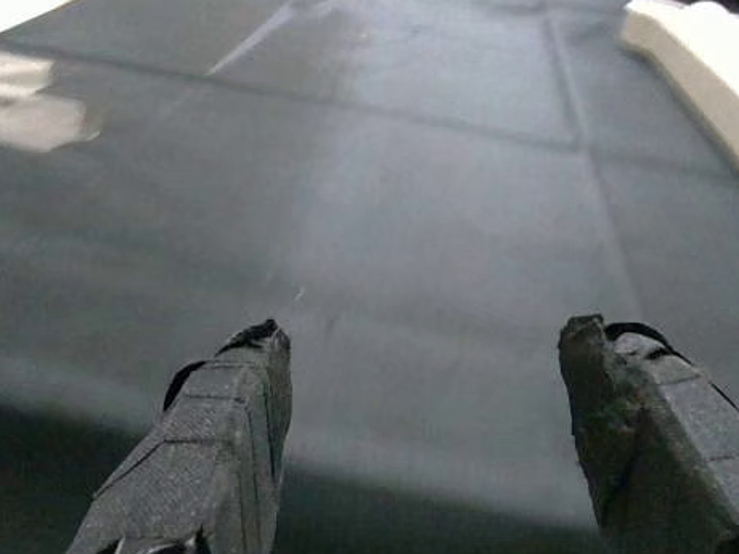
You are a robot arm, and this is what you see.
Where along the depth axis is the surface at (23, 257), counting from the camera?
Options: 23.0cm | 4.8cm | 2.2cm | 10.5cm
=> 23.0cm
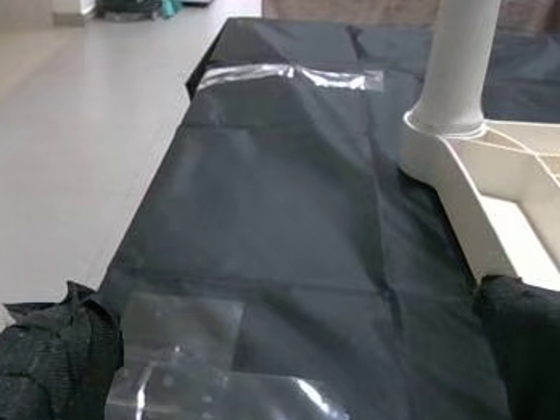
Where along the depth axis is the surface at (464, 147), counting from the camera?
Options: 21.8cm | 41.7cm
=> 41.7cm
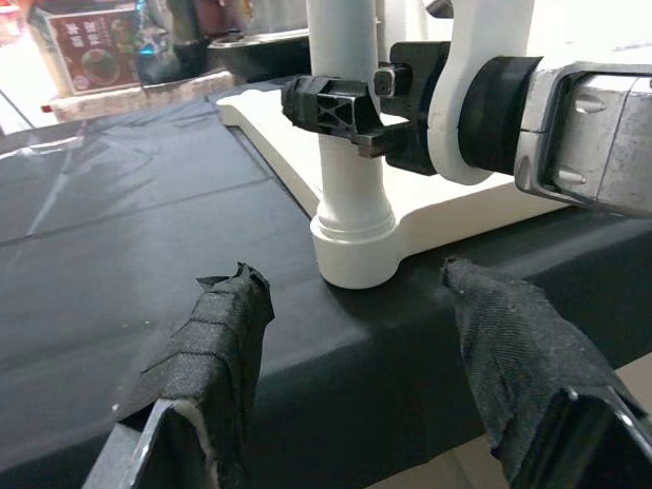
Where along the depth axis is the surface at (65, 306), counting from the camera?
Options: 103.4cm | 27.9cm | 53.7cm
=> 27.9cm
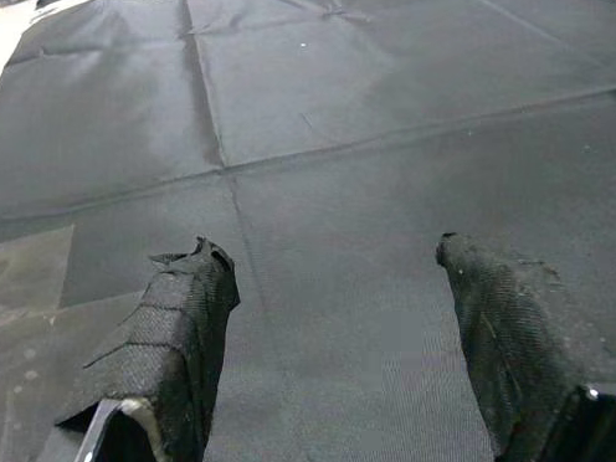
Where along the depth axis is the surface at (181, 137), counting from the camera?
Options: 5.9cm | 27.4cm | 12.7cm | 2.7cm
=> 27.4cm
